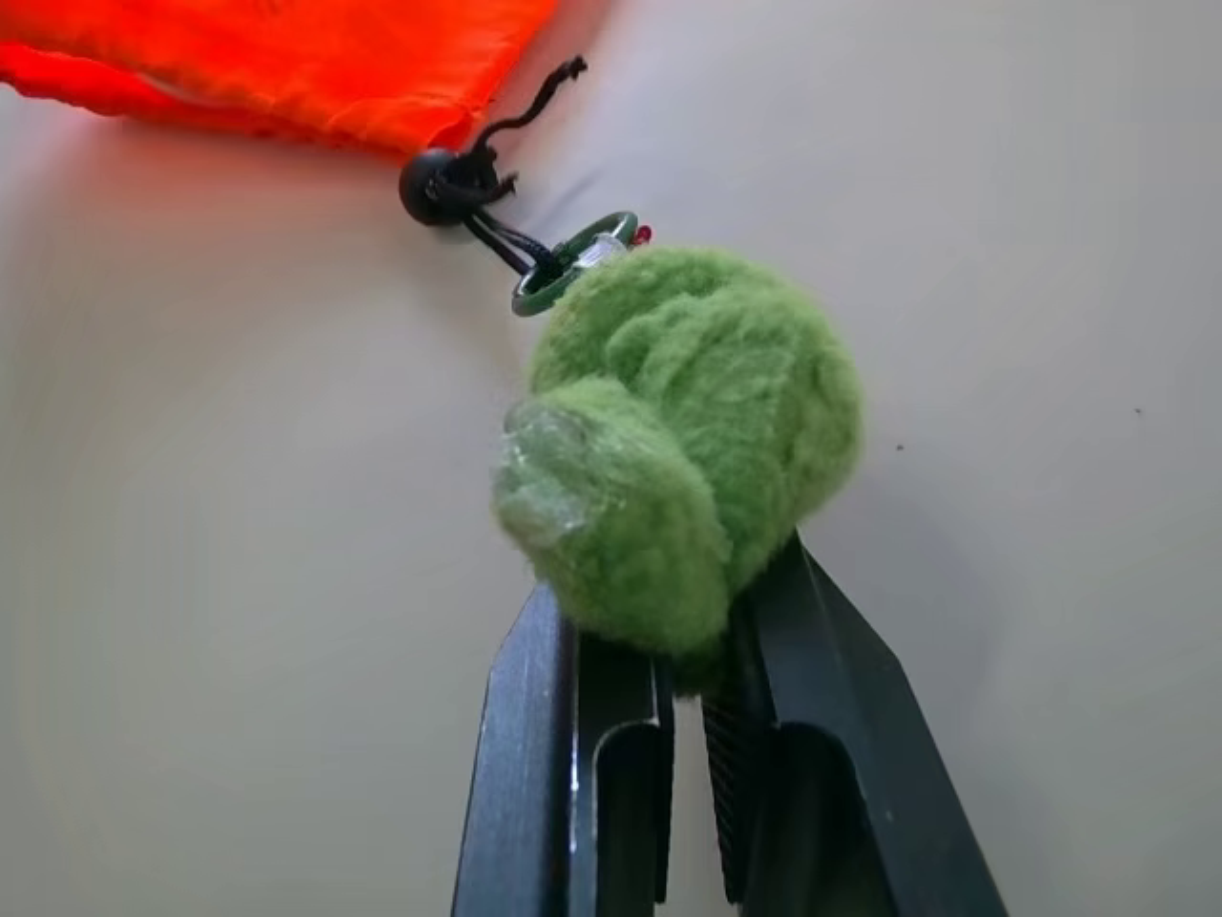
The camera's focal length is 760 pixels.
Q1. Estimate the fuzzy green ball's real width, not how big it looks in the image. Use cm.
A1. The fuzzy green ball: about 3.3 centimeters.

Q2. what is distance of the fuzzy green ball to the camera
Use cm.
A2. It's about 6.6 centimeters away.

